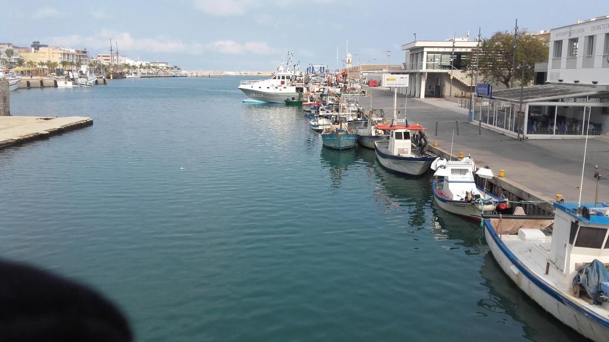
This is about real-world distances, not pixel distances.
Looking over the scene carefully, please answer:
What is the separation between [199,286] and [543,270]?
1020 cm

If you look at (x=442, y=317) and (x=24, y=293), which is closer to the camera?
(x=24, y=293)

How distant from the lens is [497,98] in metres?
40.9

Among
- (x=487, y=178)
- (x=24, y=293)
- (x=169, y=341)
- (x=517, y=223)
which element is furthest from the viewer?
(x=487, y=178)

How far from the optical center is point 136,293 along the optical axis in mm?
15266

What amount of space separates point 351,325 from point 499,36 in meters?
62.0

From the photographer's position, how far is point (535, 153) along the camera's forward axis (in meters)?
30.6

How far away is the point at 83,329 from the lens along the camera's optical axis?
6.61 metres

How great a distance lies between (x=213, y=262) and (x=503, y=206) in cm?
1203

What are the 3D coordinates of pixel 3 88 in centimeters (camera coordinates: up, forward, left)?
(964, 6122, 3516)

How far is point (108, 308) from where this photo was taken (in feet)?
29.3

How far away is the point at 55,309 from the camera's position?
6.83m

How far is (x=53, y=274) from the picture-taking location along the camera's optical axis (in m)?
15.4

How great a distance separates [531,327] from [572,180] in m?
11.8

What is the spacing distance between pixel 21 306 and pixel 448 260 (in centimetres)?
1526

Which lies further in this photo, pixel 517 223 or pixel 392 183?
pixel 392 183

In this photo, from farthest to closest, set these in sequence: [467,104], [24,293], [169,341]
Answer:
[467,104] → [169,341] → [24,293]

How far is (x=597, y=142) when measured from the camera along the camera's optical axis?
3316 centimetres

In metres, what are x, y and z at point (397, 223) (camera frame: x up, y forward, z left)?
(-2.34, 23.14, -4.13)

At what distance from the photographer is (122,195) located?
26.5 metres

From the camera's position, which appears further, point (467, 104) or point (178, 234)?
point (467, 104)

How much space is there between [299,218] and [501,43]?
51812mm

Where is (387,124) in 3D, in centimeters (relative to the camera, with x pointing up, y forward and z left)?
(394, 4409, -695)
